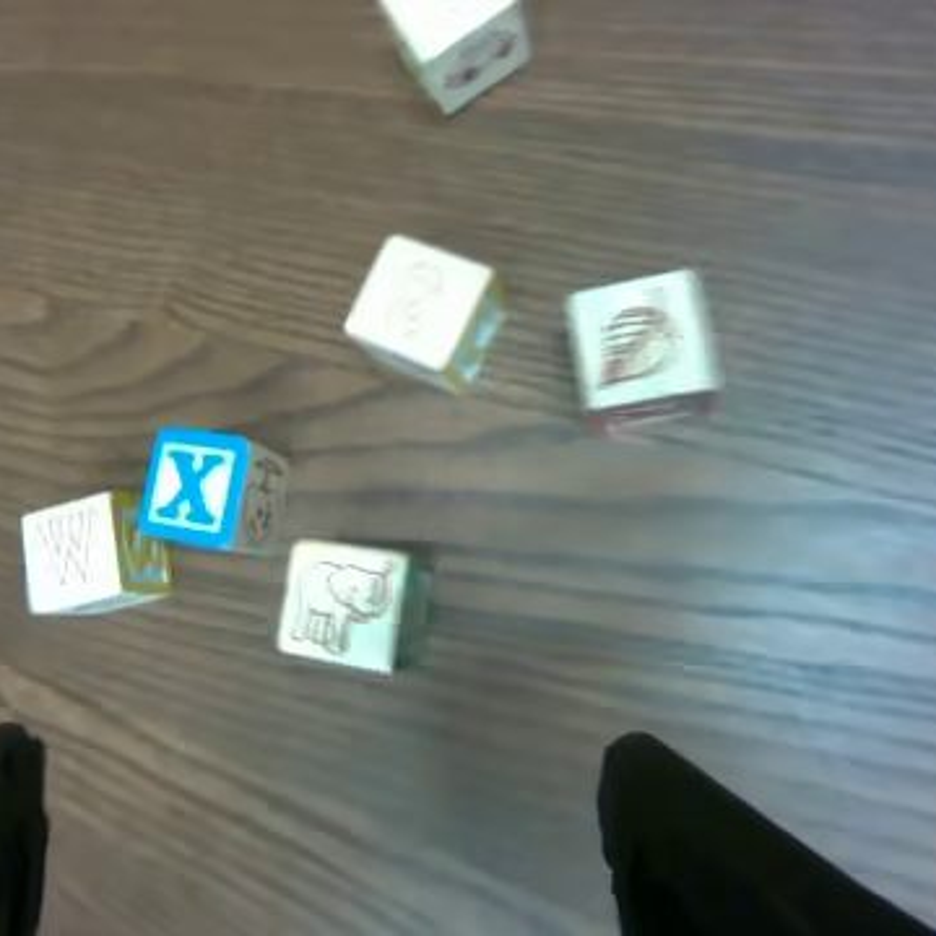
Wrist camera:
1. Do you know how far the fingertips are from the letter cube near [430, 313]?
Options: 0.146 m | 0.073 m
0.146 m
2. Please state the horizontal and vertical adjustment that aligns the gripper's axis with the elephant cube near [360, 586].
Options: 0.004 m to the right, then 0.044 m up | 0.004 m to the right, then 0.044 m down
0.004 m to the right, then 0.044 m down
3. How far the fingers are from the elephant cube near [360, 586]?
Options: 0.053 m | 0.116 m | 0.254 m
0.116 m
